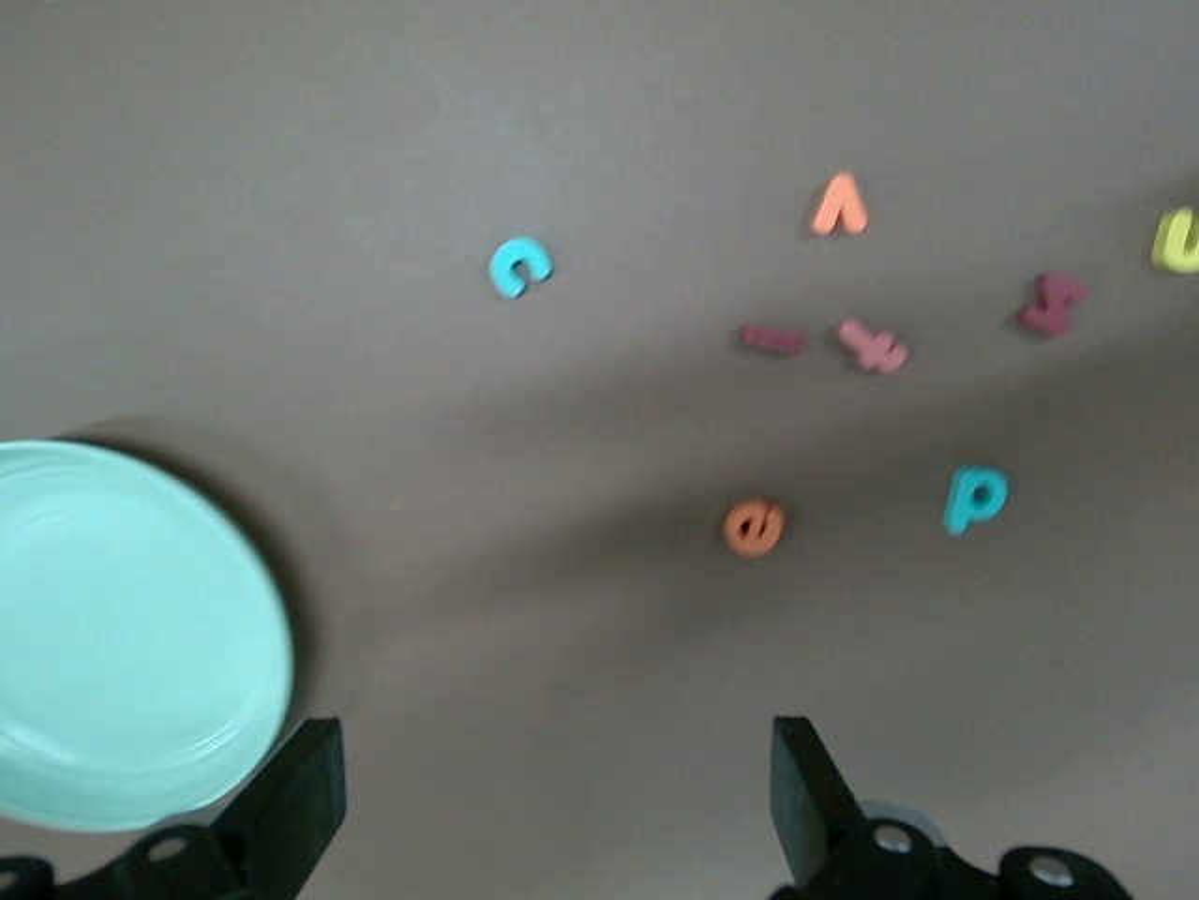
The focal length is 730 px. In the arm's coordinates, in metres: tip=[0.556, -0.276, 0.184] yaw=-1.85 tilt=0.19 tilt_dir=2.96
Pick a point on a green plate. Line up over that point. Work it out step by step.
Green plate: at (147, 638)
Going straight down, the gripper lands at: (575, 480)
Error right in the image ≈ -0.212 m
Error up in the image ≈ -0.073 m
Image right, in the arm's axes = (cos(yaw), sin(yaw)) = (cos(-1.85), sin(-1.85)) = (-0.276, -0.961)
Image up, in the arm's axes = (-sin(yaw), cos(yaw)) = (0.961, -0.276)
Move = error right * image right + error up * image up = -0.212 * (-0.276, -0.961) + (-0.073) * (0.961, -0.276) = (-0.012, 0.224) m
Goal = tip + move = (0.556, -0.276) + (-0.012, 0.224) = (0.544, -0.052) m
Length of the move = sqrt((-0.012)^2 + 0.224^2) = 0.224 m
Lined up to begin with (within 0.02 m)? 0.224 >= 0.02, so no
